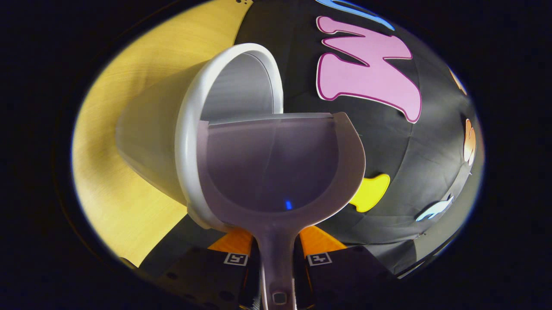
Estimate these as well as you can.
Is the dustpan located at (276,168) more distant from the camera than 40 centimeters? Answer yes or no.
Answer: No.
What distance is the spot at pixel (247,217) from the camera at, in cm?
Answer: 12.4 centimeters.
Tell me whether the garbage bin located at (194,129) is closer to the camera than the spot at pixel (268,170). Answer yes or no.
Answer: Yes.
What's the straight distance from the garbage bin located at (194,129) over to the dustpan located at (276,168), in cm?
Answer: 10.8 centimeters.
